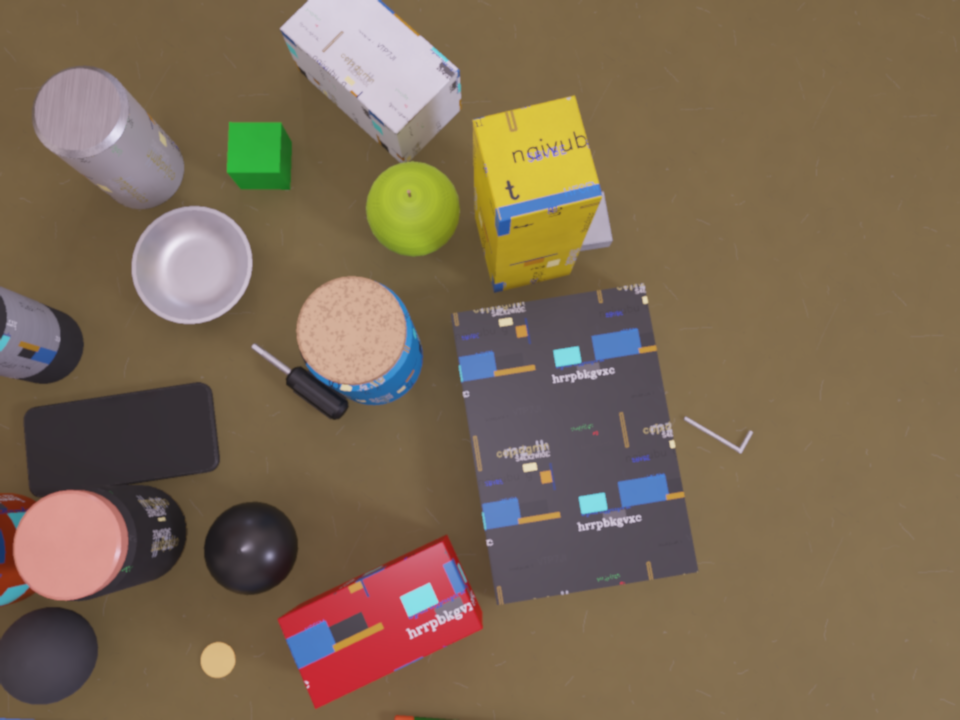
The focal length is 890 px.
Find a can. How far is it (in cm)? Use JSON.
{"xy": [107, 137], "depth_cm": 59.9}
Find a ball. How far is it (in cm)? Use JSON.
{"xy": [251, 548], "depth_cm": 61.7}
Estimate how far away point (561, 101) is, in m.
0.52
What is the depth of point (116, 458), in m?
0.68
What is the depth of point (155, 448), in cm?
68.4
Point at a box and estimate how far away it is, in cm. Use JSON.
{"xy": [381, 621], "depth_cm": 59.9}
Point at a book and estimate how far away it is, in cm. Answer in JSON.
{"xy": [572, 444], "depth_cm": 66.1}
